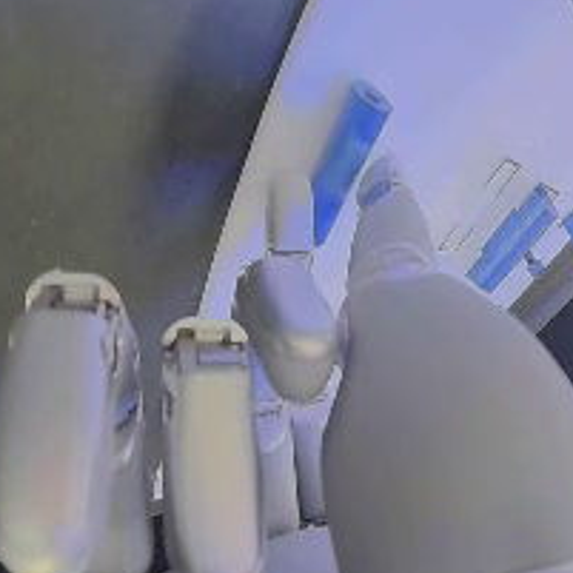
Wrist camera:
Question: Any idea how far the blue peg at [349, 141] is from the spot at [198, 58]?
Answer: about 4.8 centimeters

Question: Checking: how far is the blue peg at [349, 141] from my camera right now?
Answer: about 11.2 centimeters

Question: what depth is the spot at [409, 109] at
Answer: about 13.2 centimeters

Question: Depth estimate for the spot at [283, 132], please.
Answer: about 12.2 centimeters

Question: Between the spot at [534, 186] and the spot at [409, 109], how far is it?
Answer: about 9.9 centimeters

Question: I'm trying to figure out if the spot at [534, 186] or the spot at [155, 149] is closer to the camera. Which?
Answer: the spot at [155, 149]

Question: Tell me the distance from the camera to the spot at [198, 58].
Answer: about 9.8 centimeters

